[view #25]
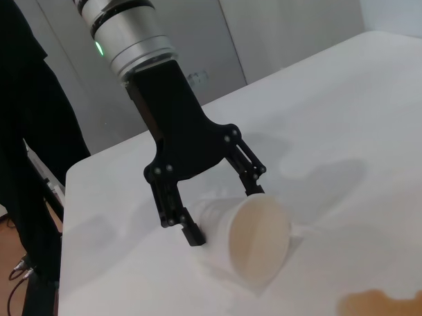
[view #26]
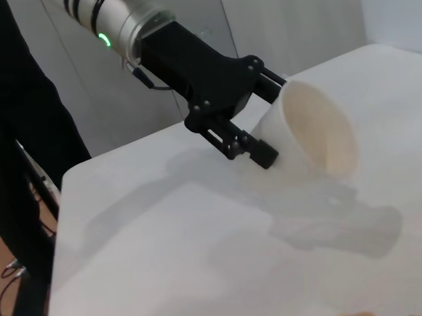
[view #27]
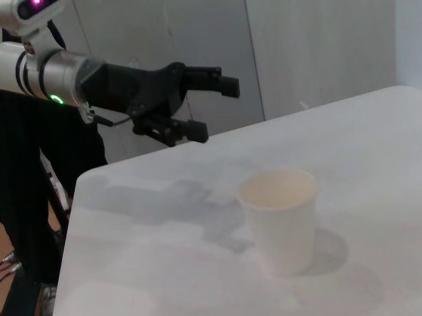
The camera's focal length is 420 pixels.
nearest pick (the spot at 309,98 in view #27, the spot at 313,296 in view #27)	The spot at 313,296 in view #27.
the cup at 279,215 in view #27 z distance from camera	359 mm.
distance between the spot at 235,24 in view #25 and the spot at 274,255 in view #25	1752 mm.
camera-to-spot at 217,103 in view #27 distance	2160 mm.
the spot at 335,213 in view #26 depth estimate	421 mm.
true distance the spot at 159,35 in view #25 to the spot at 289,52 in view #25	1337 mm.
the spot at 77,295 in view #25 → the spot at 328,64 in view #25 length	531 mm.
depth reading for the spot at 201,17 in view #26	1995 mm.
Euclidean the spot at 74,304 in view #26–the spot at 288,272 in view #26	213 mm.
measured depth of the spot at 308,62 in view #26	1458 mm.
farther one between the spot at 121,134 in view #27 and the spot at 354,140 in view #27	The spot at 121,134 in view #27.
